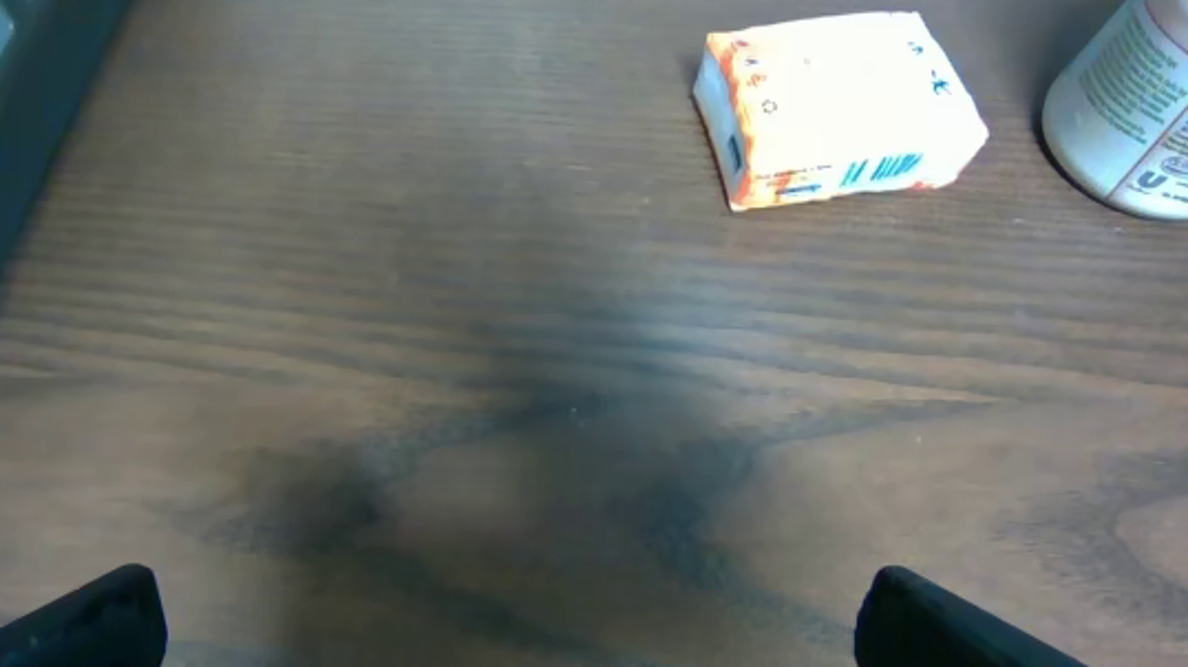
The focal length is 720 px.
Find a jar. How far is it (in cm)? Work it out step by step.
Location: (1142, 109)
Opposite edges: (1125, 1), (1125, 213)
Apparent size = 213 - 1 = 212 px
Actual size: about 6.1 cm
Depth = focal length * actual size / apparent size = 720 * 6.1 / 212 = 20.7 cm
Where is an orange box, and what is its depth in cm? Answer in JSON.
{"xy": [835, 109], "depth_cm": 20.8}
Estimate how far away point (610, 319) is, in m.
0.212
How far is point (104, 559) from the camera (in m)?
0.185
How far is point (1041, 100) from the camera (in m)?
0.245
